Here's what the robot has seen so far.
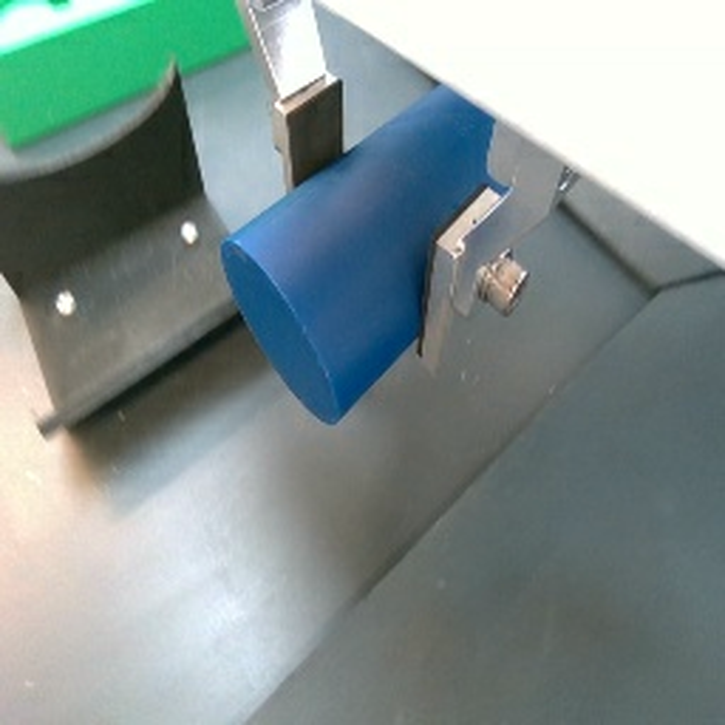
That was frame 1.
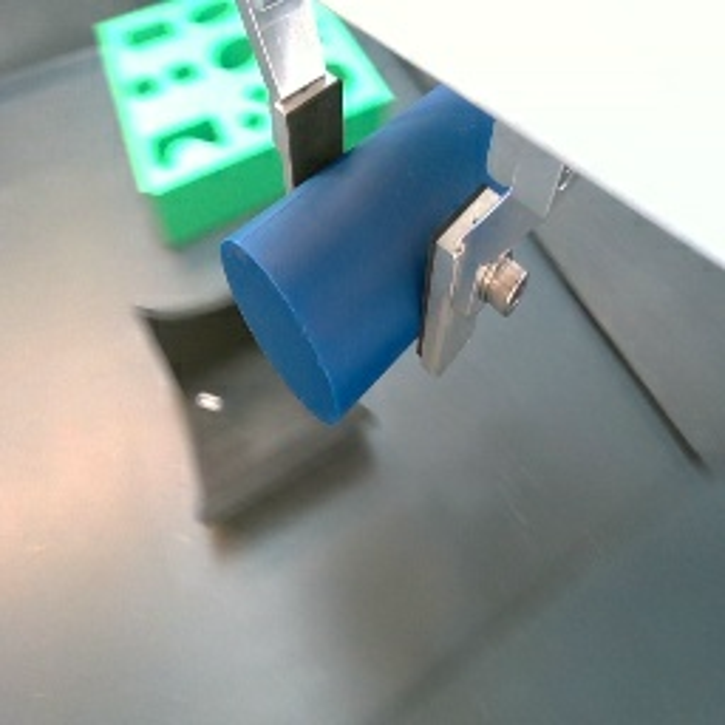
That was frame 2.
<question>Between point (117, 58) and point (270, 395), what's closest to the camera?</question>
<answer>point (270, 395)</answer>
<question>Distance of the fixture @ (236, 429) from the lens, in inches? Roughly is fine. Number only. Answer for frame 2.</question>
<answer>13</answer>
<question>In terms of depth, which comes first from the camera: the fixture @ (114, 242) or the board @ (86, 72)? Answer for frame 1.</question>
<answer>fixture</answer>
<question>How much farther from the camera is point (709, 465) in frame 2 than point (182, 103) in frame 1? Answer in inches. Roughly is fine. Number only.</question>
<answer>2</answer>
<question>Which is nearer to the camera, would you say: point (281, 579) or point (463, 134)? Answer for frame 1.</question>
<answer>point (463, 134)</answer>
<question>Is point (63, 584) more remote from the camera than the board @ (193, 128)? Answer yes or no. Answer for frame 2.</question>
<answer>No</answer>
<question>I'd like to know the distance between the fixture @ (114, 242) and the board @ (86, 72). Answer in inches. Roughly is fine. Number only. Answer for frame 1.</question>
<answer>5</answer>
